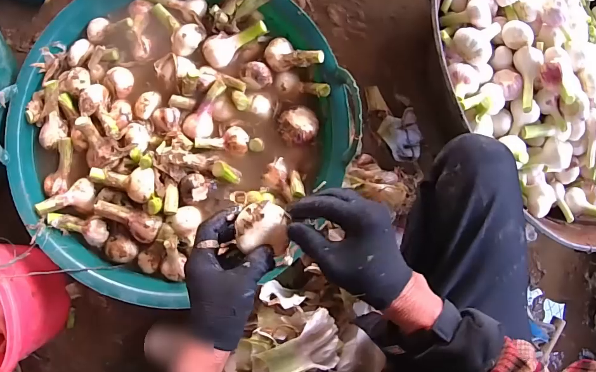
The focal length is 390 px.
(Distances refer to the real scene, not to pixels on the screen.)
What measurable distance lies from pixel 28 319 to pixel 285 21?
62.9cm

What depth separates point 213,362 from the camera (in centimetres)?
32.1

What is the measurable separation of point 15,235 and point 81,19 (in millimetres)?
517

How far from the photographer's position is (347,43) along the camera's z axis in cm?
75.0

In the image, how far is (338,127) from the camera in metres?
0.550

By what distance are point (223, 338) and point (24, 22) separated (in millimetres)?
853

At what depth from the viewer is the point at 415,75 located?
2.481 ft

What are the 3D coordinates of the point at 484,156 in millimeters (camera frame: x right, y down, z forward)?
(218, -30, 416)

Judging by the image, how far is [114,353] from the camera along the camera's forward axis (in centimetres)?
66.7

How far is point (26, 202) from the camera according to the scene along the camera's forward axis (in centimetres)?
50.7

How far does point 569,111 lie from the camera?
0.523 meters

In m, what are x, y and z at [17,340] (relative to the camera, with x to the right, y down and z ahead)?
(-0.406, 0.244, 0.439)

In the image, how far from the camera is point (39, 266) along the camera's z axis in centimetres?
53.5

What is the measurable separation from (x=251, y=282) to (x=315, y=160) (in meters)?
0.279

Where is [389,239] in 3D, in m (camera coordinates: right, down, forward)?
(0.080, 0.047, 0.330)

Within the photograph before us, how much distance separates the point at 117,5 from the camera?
0.571 metres
